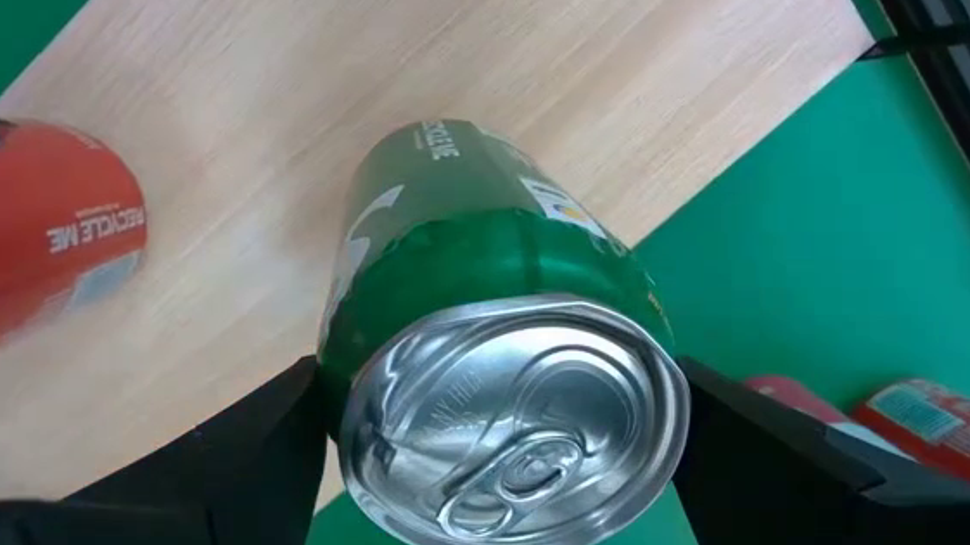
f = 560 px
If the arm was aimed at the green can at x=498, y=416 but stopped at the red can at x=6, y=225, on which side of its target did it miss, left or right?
Left.

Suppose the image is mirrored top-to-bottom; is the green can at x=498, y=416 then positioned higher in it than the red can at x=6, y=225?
Yes.

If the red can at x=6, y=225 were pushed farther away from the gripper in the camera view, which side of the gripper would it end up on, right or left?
Left.

